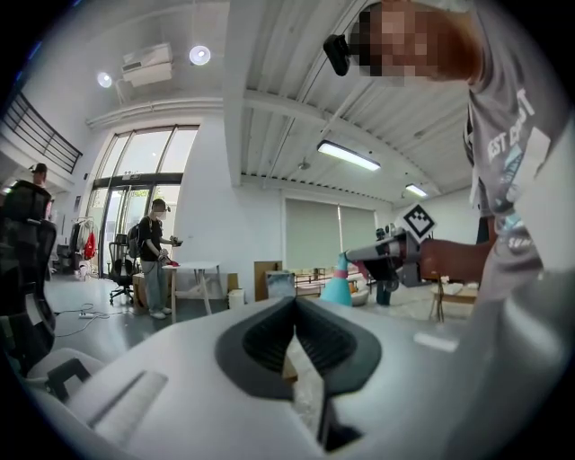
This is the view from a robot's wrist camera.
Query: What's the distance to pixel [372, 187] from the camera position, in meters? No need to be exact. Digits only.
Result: 3.6
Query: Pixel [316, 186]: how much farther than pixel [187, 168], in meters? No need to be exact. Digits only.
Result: 1.0
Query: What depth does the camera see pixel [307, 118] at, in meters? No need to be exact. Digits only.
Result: 1.3
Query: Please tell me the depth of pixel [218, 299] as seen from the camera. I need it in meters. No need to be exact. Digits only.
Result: 2.3
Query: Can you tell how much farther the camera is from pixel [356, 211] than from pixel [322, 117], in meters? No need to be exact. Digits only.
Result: 2.9
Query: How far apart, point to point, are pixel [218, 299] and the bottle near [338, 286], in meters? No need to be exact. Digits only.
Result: 2.8
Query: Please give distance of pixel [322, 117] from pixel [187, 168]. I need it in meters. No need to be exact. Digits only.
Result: 3.0
